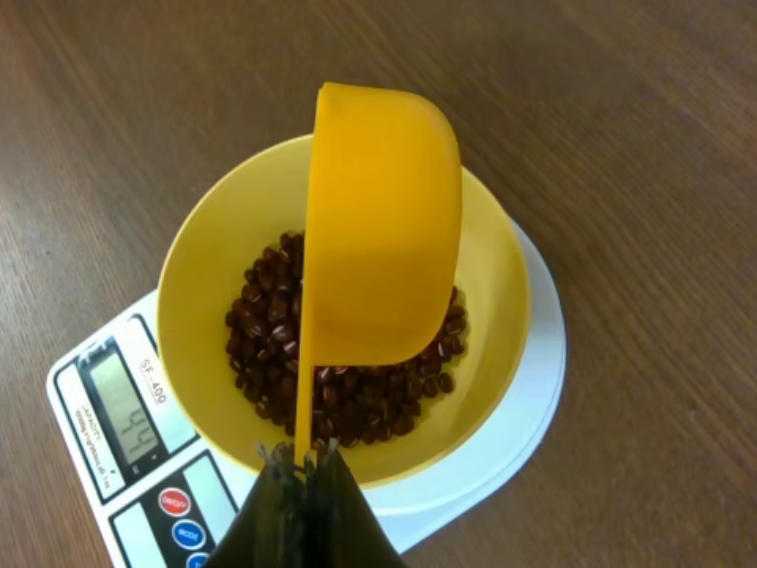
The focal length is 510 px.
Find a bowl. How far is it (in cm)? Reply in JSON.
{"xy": [251, 207], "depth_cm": 19.6}
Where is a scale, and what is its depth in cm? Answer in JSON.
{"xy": [164, 488], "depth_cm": 21.7}
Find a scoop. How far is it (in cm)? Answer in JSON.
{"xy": [385, 160], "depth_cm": 11.2}
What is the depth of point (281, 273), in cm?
20.6
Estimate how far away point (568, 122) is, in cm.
26.1
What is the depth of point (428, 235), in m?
0.113
